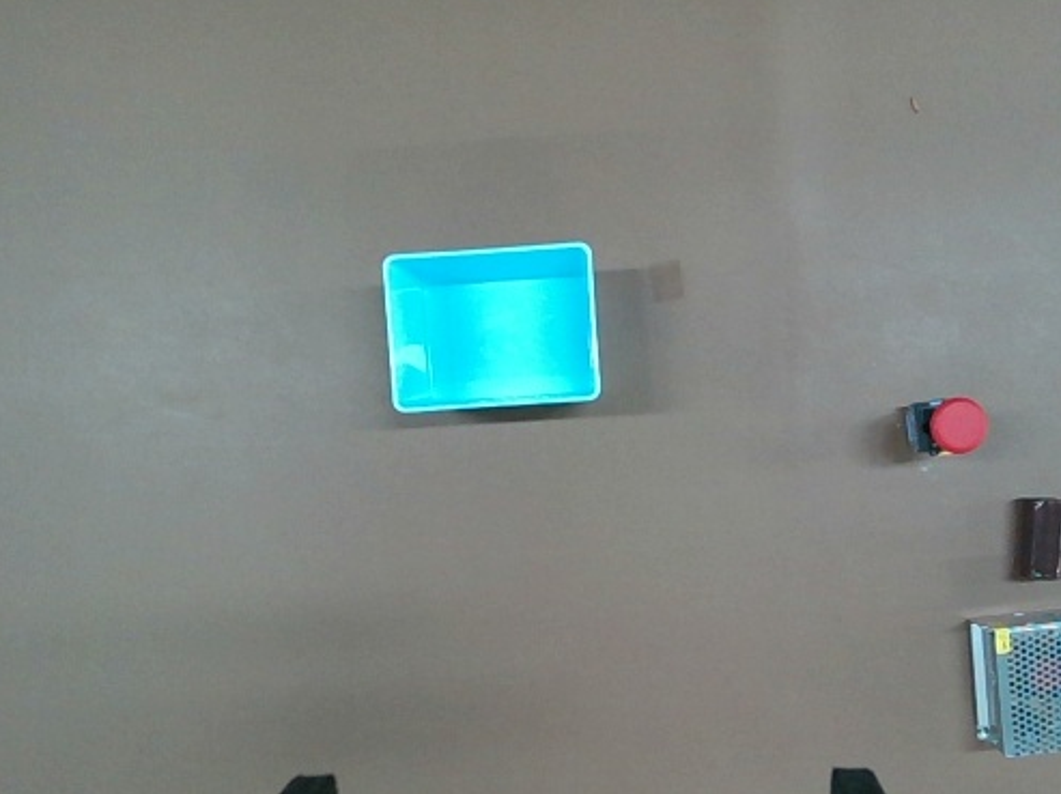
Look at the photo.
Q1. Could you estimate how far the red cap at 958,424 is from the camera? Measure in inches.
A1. About 22.3 inches.

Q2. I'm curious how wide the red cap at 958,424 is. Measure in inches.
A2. 1.5 inches

